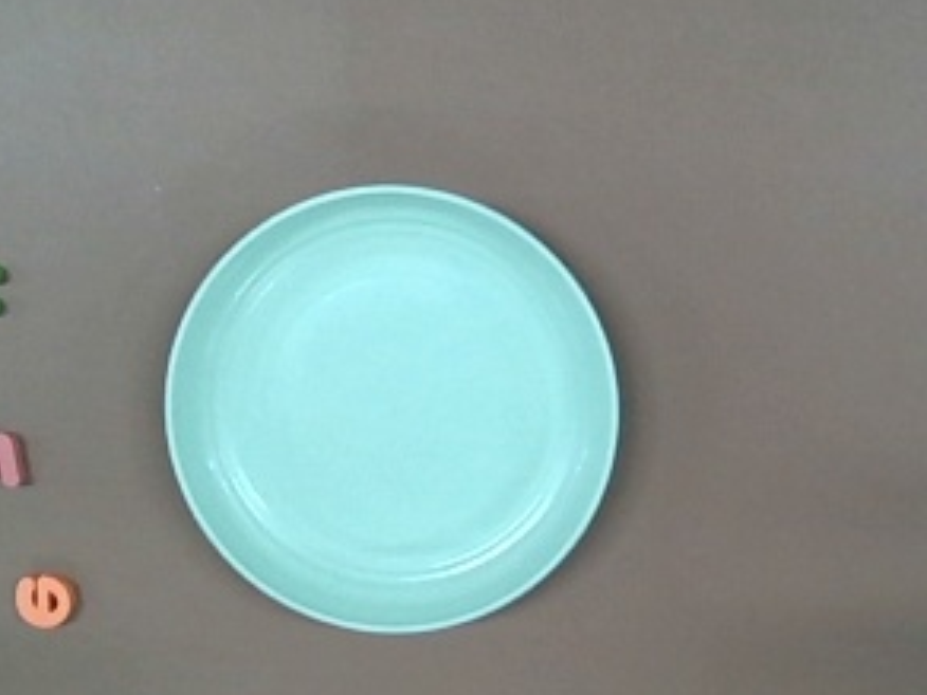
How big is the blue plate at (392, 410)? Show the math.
Real size ≈ 19.7 cm
Edges: (166, 409), (617, 409)
Size in the image = 617 − 166 = 451 px
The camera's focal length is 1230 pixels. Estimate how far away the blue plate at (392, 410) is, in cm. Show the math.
Distance = focal length × real size / size in the image = 1230 × 19.7 / 451 = 53.7 cm
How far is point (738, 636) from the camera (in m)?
0.57
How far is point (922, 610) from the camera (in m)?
0.57
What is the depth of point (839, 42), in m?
0.53
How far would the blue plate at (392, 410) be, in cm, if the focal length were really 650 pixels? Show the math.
Distance = focal length × real size / size in the image = 650 × 19.7 / 451 = 28.4 cm
